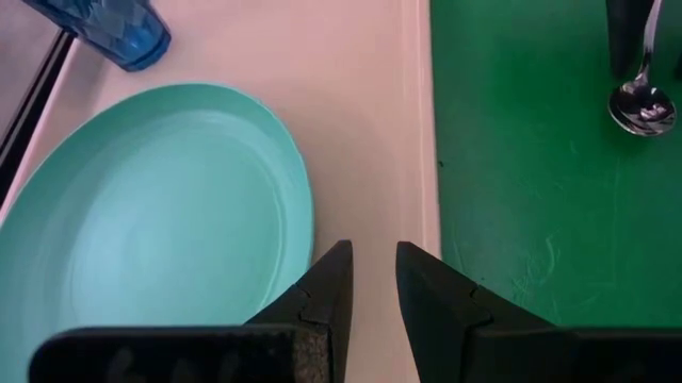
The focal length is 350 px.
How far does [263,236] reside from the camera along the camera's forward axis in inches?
10.42

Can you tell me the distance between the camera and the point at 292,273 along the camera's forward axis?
240mm

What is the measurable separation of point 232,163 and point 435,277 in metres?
0.250

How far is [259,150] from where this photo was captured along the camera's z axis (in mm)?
291

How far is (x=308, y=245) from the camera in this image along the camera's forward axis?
0.237 metres

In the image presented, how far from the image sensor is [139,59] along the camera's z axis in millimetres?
369

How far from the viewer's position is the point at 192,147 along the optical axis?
1.023 ft

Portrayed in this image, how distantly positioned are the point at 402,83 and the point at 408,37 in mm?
44

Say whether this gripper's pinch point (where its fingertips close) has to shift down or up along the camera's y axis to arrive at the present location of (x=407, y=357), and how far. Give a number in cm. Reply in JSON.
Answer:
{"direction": "down", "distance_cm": 8.6}

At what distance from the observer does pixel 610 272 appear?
226 millimetres

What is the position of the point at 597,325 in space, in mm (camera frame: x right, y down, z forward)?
(159, 82, 214)

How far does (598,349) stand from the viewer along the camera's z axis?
0.035 metres

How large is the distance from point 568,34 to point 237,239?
1.071ft

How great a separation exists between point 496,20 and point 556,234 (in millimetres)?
202

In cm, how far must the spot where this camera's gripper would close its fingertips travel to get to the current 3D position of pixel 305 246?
13.8

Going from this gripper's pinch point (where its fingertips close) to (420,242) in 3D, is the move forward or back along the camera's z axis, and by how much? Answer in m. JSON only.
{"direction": "forward", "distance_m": 0.133}

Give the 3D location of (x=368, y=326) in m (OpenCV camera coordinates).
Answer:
(0.016, 0.089, 0.232)

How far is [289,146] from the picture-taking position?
264mm

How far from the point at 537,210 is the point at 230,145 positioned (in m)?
0.252

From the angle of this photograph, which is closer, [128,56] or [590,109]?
[590,109]

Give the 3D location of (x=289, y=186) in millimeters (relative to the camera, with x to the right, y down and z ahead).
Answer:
(-43, -6, 269)

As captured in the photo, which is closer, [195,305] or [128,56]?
[195,305]

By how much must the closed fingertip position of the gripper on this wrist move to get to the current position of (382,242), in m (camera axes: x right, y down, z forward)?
(0.017, 0.015, 0.139)

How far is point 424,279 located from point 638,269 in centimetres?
23.0
